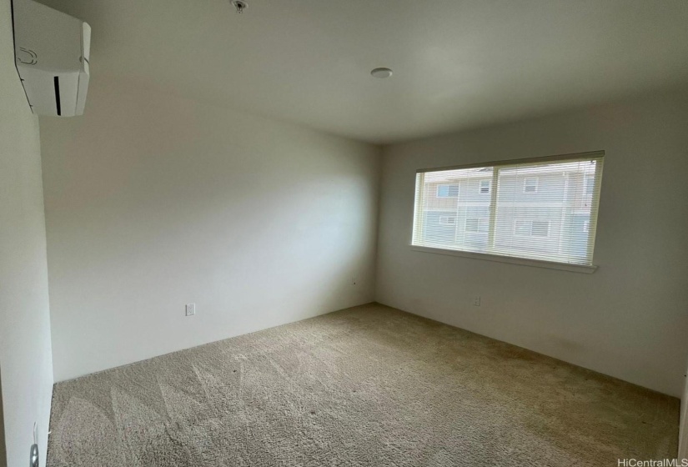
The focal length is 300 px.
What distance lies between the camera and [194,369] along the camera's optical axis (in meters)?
2.59

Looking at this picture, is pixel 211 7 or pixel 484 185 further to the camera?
pixel 484 185

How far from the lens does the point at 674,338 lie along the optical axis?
2.41 meters

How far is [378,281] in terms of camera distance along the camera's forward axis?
4.75 metres

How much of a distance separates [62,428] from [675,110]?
193 inches

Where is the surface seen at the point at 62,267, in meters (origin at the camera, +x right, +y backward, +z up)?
(-2.18, -2.31, -0.26)

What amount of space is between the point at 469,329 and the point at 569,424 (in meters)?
1.63

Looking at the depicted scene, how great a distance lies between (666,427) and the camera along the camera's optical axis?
6.63 ft

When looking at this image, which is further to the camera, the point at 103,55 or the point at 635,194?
the point at 635,194

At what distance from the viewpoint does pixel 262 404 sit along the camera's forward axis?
7.07ft

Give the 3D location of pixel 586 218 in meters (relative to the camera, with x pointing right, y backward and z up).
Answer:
(2.32, -2.85, 0.15)

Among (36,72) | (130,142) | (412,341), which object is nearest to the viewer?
(36,72)

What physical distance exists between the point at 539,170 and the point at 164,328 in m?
4.07

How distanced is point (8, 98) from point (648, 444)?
3.69 metres

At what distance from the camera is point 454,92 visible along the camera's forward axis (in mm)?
2488

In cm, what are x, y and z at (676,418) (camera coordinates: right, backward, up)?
(237, -213, -132)

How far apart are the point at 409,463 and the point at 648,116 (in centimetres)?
323

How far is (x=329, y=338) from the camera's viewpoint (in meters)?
3.35

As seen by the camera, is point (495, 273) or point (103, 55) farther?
point (495, 273)

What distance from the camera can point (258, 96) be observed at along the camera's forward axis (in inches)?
106

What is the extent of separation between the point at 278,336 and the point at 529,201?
3116 millimetres

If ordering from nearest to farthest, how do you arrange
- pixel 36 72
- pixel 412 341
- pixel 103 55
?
pixel 36 72, pixel 103 55, pixel 412 341

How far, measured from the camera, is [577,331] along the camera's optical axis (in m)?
2.88
